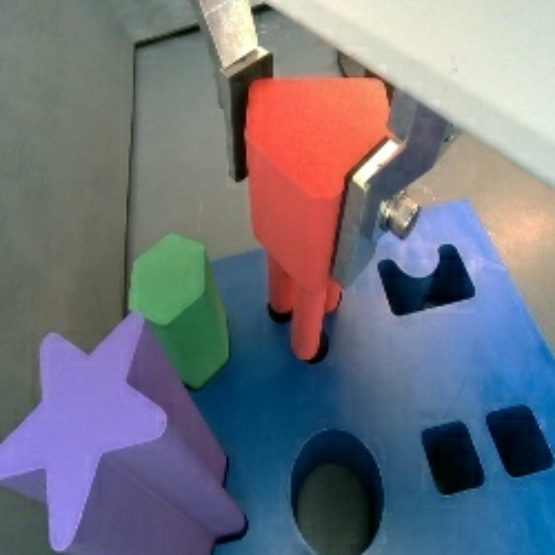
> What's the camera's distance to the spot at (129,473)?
91 mm.
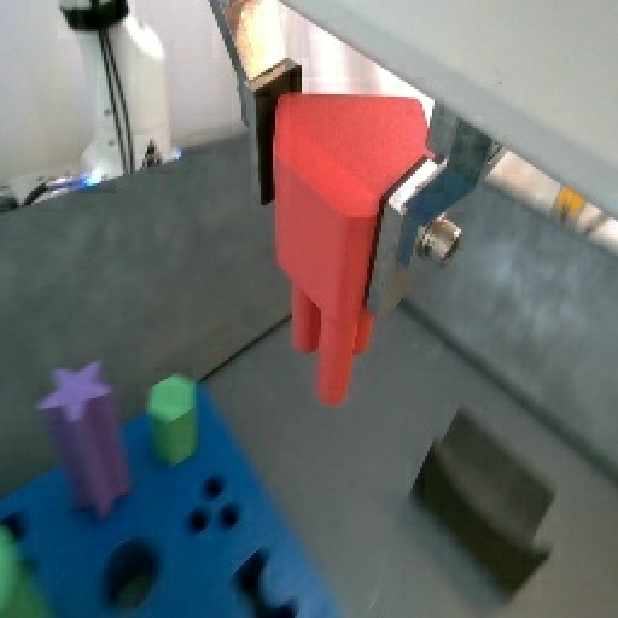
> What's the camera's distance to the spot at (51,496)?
325 mm.
